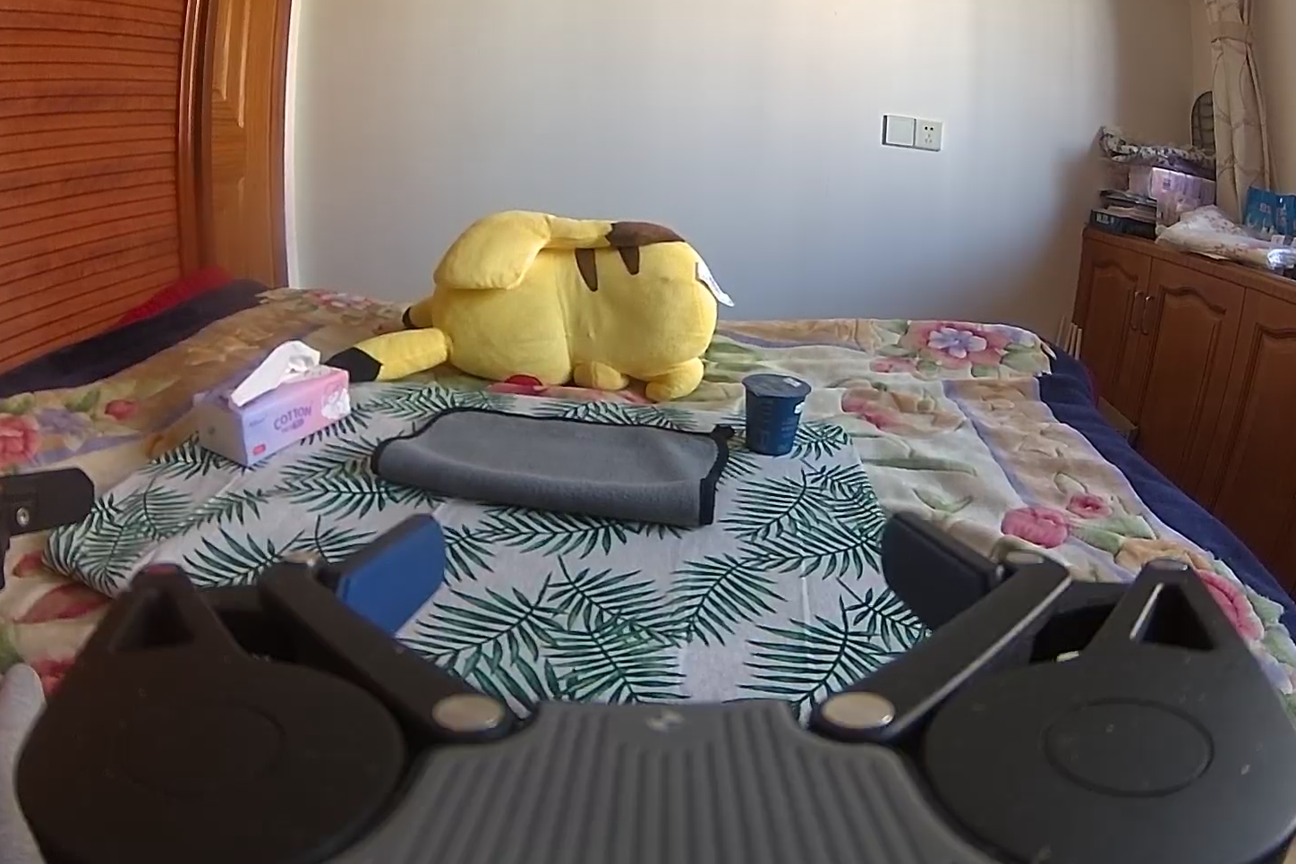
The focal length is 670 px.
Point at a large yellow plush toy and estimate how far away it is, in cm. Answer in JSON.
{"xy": [551, 298], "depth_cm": 81.9}
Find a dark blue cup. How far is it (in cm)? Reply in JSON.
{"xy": [775, 395], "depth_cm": 61.1}
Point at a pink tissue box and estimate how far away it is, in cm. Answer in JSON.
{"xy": [248, 432], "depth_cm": 50.3}
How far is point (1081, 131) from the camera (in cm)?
155.8
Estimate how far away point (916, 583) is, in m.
0.109
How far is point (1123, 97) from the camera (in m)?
1.504
